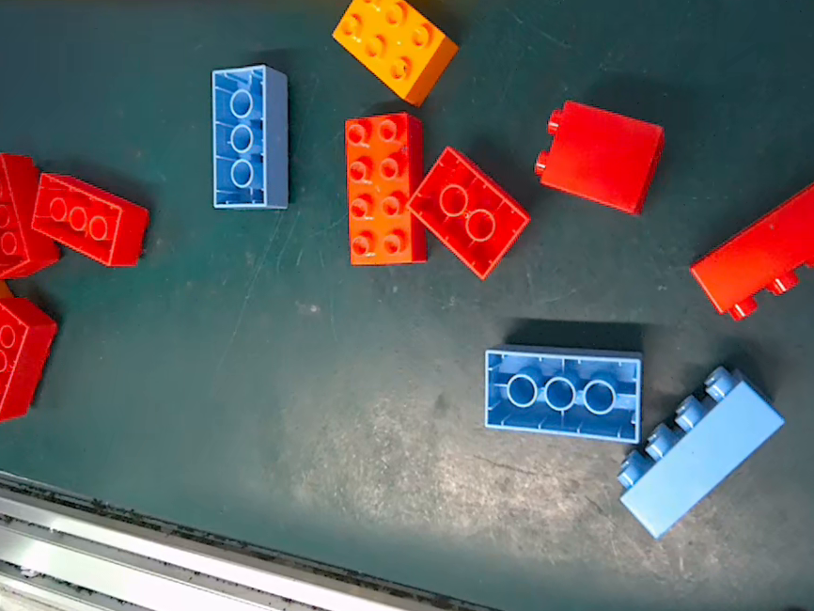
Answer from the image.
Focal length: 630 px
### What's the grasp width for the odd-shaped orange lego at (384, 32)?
About 31 mm.

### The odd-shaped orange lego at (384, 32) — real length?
About 52 mm.

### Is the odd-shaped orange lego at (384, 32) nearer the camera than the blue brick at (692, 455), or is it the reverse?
The blue brick.

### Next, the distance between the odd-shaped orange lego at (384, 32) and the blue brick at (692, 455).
About 211 mm.

